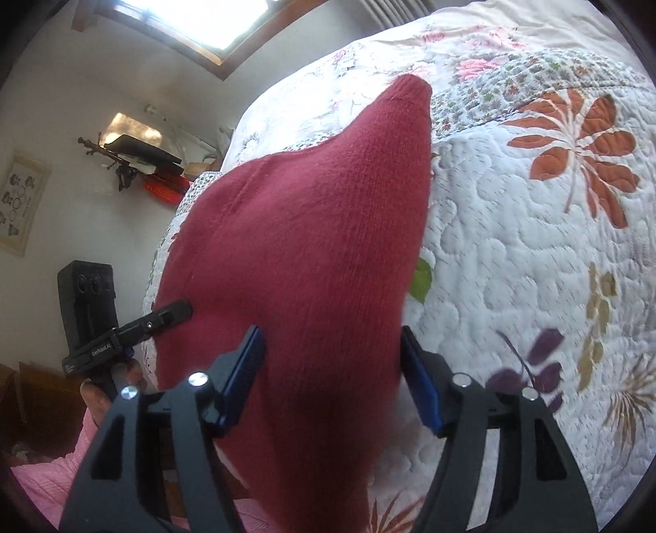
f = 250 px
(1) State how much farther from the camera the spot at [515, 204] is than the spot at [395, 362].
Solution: 0.022 metres
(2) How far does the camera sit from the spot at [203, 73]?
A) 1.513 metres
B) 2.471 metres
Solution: A
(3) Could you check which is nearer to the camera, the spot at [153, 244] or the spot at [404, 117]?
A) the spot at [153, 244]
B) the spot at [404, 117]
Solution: B
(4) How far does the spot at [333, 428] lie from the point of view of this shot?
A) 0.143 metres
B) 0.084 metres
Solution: B
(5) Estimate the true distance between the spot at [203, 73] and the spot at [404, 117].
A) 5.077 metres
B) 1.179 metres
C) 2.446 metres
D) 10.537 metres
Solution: C
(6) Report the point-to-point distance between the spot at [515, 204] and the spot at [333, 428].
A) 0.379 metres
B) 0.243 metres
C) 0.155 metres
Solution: C
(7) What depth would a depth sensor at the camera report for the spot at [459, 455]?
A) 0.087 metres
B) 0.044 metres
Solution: B
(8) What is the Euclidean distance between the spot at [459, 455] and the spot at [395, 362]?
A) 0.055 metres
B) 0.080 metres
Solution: A
